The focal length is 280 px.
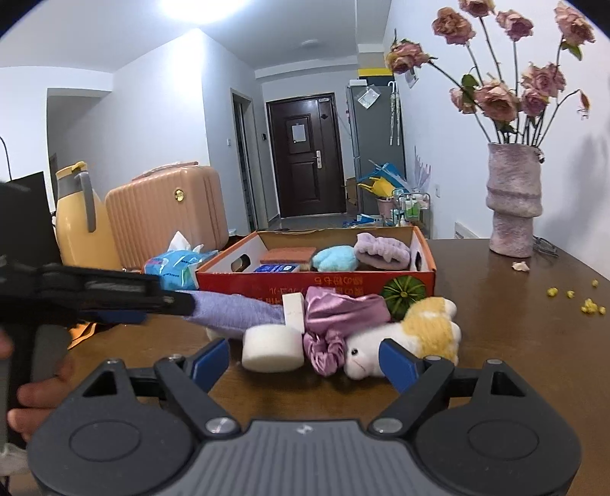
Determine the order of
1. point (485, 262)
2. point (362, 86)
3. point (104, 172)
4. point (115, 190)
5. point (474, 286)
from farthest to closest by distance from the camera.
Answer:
point (104, 172)
point (362, 86)
point (115, 190)
point (485, 262)
point (474, 286)

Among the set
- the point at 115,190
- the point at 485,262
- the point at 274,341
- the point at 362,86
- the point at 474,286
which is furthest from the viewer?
the point at 362,86

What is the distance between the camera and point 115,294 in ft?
0.47

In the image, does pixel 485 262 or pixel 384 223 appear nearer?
pixel 485 262

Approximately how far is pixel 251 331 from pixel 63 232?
1.671 feet

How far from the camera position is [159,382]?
0.08m

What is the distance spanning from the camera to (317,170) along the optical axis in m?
4.58

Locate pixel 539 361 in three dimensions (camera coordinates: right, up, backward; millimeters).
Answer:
(256, -94, -222)

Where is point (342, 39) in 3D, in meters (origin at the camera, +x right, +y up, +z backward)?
(0.492, 3.168, -2.803)

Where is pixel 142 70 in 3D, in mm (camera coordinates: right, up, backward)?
(-1913, 2406, -2242)

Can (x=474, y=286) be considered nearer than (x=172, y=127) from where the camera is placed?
Yes

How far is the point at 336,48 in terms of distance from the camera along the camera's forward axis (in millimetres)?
3116

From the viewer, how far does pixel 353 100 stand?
101.00 inches

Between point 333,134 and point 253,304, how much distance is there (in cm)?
468.1

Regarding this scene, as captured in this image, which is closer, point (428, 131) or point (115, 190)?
point (115, 190)

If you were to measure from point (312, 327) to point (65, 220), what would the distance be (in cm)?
55.6

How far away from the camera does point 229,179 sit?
122.56 inches

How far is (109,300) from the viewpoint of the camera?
0.14 metres

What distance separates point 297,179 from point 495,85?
462.6cm

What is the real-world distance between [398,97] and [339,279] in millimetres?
2960

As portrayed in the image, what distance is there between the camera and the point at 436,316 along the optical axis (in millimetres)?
246

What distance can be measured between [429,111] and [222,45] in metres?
2.80

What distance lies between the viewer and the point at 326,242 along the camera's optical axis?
556 mm
